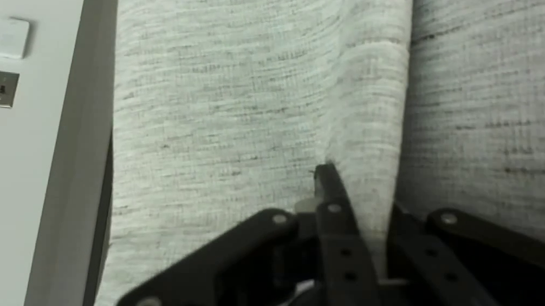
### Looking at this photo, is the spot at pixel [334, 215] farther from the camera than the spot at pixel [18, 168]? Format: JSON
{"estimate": false}

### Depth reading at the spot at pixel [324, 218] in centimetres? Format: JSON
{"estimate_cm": 12.3}

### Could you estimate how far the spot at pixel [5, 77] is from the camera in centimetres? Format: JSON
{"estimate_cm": 124.8}

